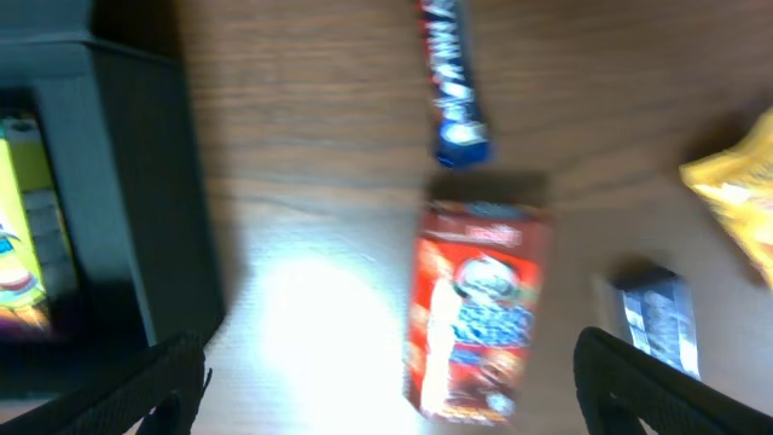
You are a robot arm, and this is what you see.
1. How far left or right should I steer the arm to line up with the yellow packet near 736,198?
From here, 8.6 inches right.
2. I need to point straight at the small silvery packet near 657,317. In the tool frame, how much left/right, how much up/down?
Go 7.2 inches right and 3.8 inches down.
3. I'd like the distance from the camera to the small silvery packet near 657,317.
Estimated at 10.2 inches.
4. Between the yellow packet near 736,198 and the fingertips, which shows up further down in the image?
In the image, the fingertips appear further down.
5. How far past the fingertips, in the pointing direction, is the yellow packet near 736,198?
6.0 inches more.
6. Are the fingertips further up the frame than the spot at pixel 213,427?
Yes.
